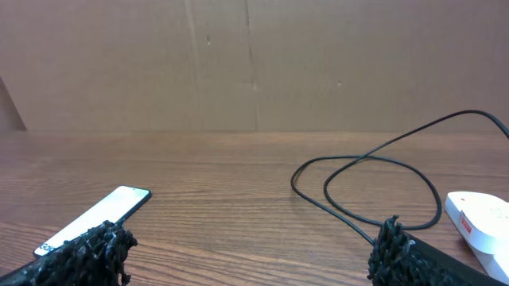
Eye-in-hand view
**Would turning the camera left swing it away from or toward the white adapter at [478, 210]?**
away from

**If depth is the z coordinate along the optical axis, pointing away from the lens, is the depth of the white adapter at [478, 210] lower than that of the phone at [119, 205]?**
yes

**To bring the white adapter at [478, 210] toward the phone at [119, 205], should the gripper drag it leftward in the image?**
yes

**To bring the phone at [119, 205] within the gripper's grasp, should the gripper travel toward the camera image's left side?**
yes

**Making a collage where they overlap and the real depth order is kept, which of the phone at [119, 205] or the white adapter at [478, 210] goes behind?**
the phone

